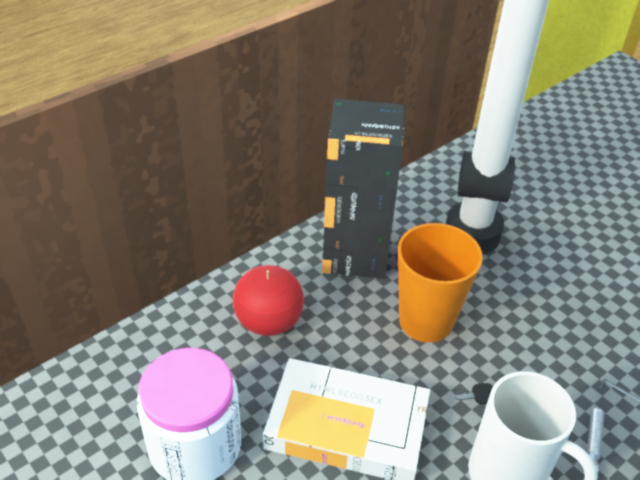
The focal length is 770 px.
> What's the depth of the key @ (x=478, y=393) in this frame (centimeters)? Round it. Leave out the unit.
79
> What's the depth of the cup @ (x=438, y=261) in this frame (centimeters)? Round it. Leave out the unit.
84
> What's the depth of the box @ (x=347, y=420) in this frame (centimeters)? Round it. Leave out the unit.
74
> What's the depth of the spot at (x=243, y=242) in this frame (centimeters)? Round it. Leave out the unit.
136
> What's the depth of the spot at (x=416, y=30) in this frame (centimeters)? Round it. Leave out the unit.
134
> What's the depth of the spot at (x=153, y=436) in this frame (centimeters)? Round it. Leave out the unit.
66
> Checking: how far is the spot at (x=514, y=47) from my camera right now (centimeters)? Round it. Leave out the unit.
76
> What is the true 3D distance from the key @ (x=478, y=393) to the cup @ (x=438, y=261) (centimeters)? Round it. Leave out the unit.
15
